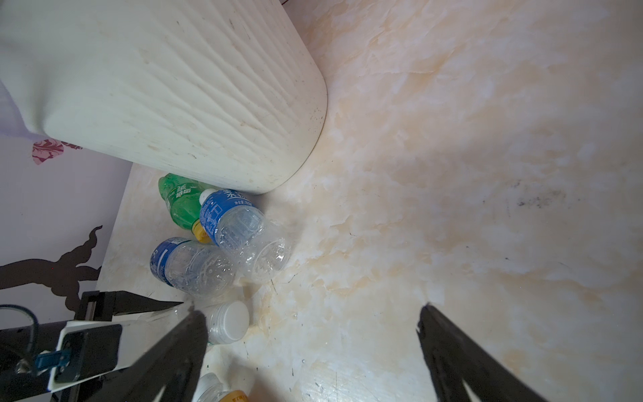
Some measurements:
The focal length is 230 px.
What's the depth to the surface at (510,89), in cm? 19.4 cm
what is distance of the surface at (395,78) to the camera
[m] 0.259 m
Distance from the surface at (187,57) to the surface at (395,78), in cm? 21.2 cm
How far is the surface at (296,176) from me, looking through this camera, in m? 0.301 m
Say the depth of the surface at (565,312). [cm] 14.5 cm
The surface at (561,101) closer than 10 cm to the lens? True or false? false
